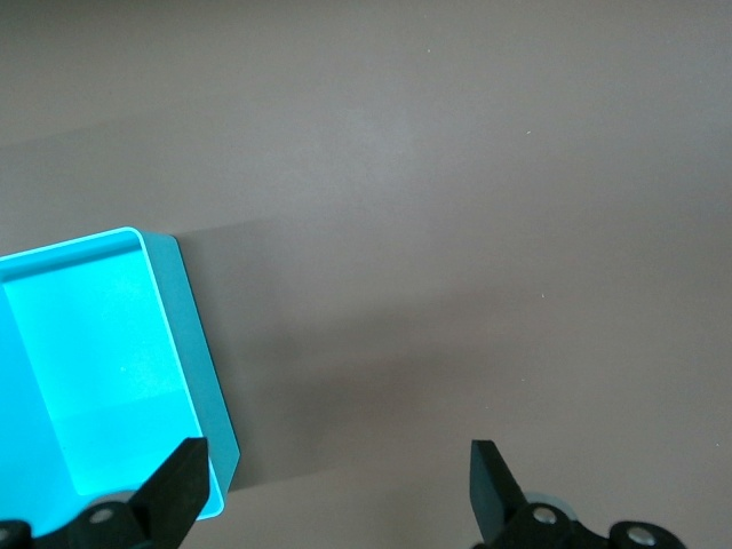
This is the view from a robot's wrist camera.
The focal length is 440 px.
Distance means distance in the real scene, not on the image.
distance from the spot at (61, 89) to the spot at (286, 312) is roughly 36.7 centimeters
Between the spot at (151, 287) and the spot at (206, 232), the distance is 9.8 centimeters.
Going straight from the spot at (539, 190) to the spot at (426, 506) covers 43.1 centimeters.
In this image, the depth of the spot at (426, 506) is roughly 58.5 centimeters.
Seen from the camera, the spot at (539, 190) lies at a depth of 53.3 centimeters.
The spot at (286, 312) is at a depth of 54.8 centimeters.
